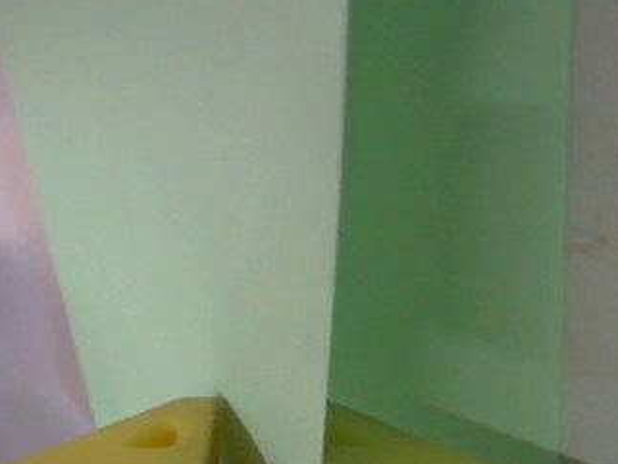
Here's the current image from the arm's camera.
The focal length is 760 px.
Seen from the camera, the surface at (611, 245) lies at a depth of 0.068 m.
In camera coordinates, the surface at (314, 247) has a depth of 0.084 m.
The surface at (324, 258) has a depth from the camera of 0.083 m.
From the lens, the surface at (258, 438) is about 0.094 m away.
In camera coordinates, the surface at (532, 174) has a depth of 0.070 m.
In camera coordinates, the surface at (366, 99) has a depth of 0.078 m.
